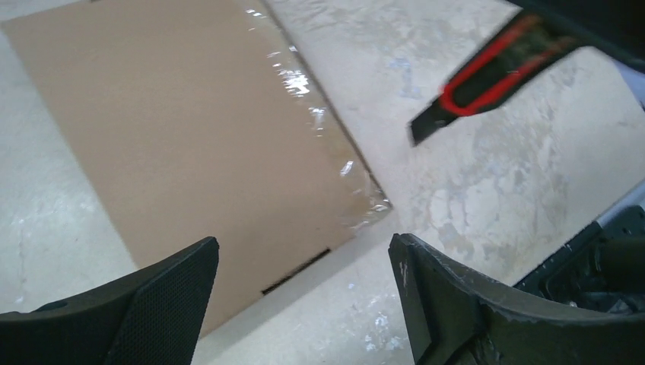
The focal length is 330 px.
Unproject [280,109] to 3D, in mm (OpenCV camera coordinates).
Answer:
(-38, -61, 263)

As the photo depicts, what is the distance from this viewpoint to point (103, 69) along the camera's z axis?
23.5cm

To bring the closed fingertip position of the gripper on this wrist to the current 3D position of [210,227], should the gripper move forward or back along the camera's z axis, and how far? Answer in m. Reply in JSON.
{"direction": "forward", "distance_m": 0.082}

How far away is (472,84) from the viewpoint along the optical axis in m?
0.178

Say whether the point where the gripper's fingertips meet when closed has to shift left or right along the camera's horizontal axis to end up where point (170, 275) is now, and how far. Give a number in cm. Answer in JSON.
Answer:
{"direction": "left", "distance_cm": 4.2}

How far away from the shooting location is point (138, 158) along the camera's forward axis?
0.228 metres

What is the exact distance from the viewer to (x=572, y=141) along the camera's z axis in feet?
1.414

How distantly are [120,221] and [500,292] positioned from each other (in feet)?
0.742

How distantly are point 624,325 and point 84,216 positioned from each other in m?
0.327

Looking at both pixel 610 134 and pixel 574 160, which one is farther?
pixel 610 134

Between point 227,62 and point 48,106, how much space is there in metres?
0.126

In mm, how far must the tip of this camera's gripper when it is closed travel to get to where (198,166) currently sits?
130

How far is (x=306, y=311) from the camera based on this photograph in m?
0.295

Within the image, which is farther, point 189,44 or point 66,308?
point 189,44

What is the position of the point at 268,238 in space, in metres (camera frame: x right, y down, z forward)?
(-0.043, 0.039, 0.239)

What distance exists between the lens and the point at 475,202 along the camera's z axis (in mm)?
369

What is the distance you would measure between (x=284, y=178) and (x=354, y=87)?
0.531 feet

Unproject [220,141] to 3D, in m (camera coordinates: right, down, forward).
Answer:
(-0.081, -0.033, 0.245)

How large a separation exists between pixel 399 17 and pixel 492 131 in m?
0.181

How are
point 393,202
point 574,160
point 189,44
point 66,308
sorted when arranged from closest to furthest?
point 66,308 → point 189,44 → point 393,202 → point 574,160

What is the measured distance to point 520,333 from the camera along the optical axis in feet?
0.198

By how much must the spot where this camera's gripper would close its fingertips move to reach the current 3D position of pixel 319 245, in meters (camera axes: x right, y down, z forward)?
(0.001, 0.021, 0.099)

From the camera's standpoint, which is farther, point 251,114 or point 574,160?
point 574,160

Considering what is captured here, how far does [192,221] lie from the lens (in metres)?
0.228

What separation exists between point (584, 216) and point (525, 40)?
0.364 m

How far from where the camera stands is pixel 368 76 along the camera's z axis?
369 millimetres

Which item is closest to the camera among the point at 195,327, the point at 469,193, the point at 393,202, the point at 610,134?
the point at 195,327
